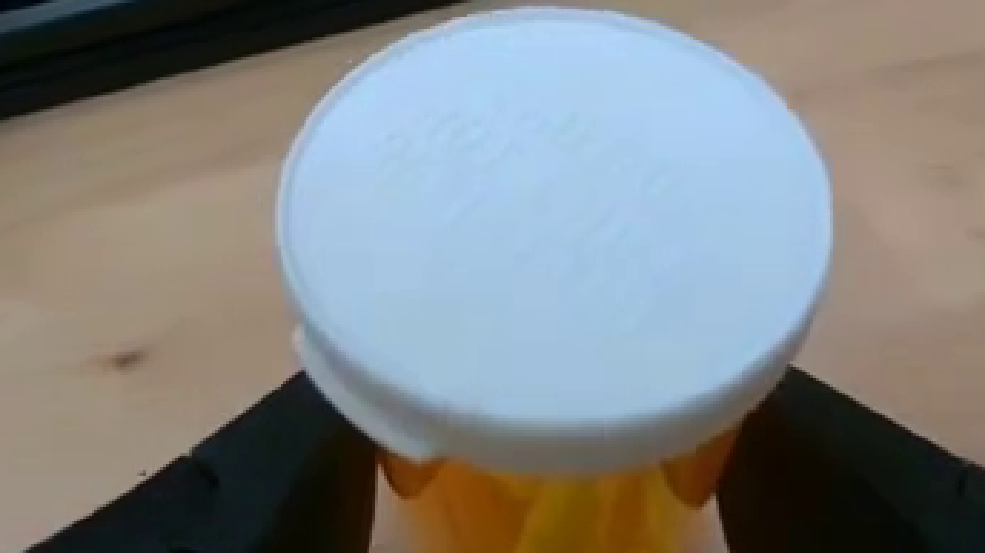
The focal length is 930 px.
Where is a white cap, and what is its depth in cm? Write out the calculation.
Location: (556, 210)
Endpoints: (279, 242), (828, 242)
Span in the image = 828 - 279 = 549 px
Physical span ≈ 5.0 cm
Distance = focal length · physical span / span in the image = 930 · 5.0 / 549 = 8.5 cm
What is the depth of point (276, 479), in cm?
7.1
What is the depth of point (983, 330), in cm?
14.0
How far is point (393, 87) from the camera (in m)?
0.094
